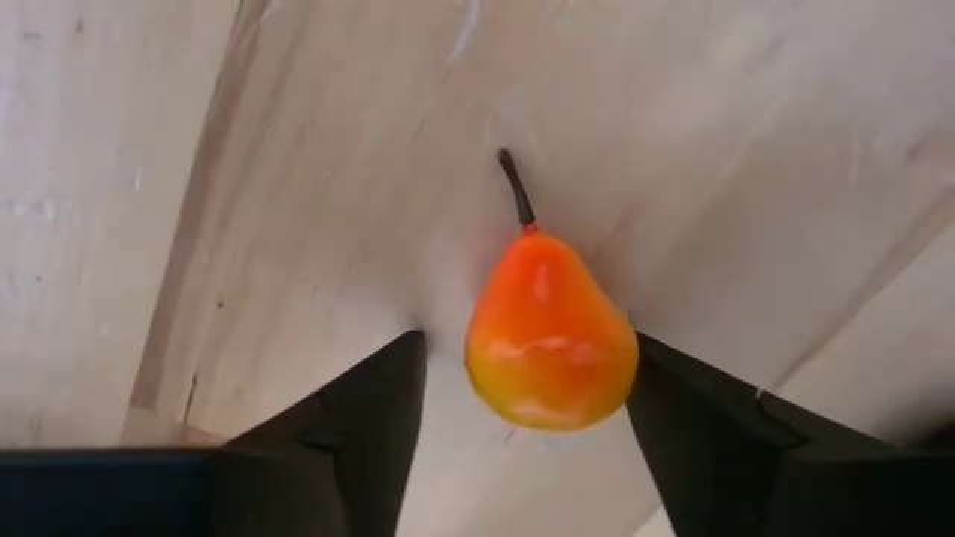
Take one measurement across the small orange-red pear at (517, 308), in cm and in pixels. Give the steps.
Real size ≈ 2.6 cm
Edge pixels: (464, 346), (583, 262)
Size in pixels = √((583 − 464)² + (346 − 262)²) = 146 px
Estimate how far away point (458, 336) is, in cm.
10.6
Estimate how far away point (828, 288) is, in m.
0.103
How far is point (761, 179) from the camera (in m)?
0.092
